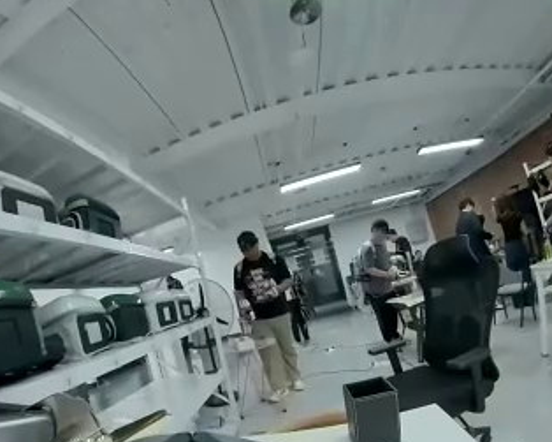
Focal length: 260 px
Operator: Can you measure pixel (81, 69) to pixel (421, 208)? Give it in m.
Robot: 5.920
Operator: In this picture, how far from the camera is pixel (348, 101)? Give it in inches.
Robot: 107.0
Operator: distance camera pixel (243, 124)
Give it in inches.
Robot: 105.1
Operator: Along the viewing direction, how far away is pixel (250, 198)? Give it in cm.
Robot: 459.6
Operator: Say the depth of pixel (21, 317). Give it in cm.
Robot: 41.4
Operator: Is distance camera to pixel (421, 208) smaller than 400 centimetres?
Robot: no
